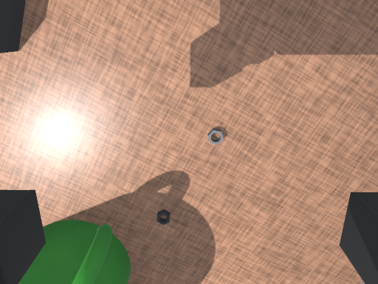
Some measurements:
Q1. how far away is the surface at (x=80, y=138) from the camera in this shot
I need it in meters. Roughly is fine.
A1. 0.22 m.

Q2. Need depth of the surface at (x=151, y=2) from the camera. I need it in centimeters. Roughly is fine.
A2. 19 cm.

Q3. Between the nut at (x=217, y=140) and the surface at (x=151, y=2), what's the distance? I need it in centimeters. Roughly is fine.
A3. 10 cm.

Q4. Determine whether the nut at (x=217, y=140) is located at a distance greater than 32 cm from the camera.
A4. No.

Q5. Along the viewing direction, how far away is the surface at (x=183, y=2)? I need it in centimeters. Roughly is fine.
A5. 19 cm.

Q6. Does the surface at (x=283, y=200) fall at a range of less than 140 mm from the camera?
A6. No.

